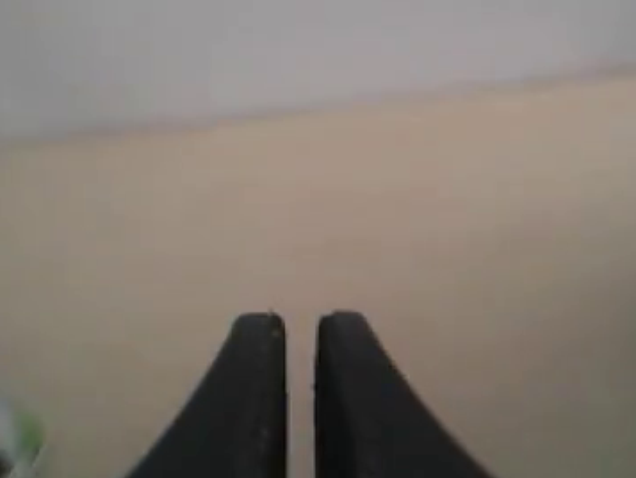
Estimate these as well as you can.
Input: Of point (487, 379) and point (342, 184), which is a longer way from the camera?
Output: That's point (342, 184).
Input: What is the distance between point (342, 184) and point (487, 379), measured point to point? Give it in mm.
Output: About 185 mm apart.
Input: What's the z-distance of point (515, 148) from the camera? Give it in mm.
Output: About 656 mm from the camera.
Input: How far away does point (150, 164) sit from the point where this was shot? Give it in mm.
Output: Roughly 698 mm.
